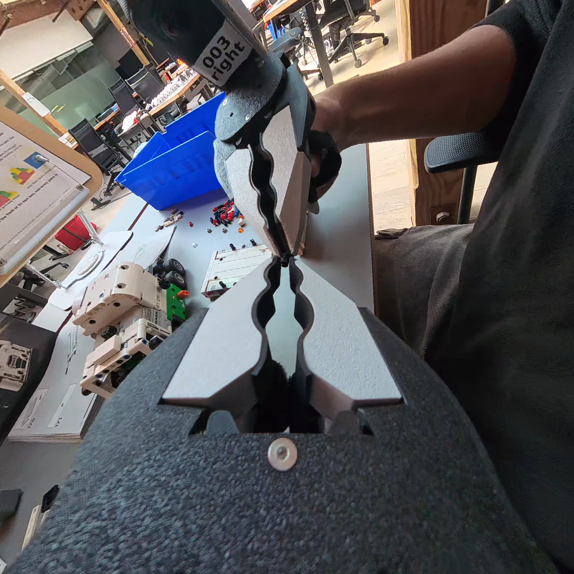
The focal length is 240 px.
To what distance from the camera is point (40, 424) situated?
1.067ft

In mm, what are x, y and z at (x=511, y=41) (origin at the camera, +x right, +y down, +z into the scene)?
(206, -226, 222)

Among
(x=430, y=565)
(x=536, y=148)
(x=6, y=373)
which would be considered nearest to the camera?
(x=430, y=565)

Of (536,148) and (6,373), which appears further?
(6,373)

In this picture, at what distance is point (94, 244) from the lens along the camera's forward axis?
2.139 feet

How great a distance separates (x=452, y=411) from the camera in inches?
2.43

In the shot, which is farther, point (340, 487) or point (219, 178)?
point (219, 178)

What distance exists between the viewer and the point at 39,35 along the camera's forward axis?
4987 mm

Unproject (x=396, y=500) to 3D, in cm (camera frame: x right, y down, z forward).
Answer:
(2.0, 3.9, 4.4)

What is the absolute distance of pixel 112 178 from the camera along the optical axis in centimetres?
449.8

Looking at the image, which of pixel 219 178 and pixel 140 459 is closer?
pixel 140 459

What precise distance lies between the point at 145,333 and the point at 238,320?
0.18 metres

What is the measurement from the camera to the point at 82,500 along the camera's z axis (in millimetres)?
47

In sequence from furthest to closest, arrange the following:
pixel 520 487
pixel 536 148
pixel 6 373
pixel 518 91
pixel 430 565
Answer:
pixel 6 373, pixel 518 91, pixel 536 148, pixel 520 487, pixel 430 565

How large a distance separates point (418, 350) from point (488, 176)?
1212 millimetres

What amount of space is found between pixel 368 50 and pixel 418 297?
359.2 centimetres

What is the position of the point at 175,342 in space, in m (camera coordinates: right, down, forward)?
(-0.038, 0.019, 0.081)

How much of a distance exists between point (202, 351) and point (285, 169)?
4.93 inches

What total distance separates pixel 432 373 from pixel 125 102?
5.75 metres

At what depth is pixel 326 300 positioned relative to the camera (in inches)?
4.00

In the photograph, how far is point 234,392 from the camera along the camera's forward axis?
6.7 cm

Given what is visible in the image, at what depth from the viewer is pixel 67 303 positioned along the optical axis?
1.701ft

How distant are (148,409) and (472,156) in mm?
426
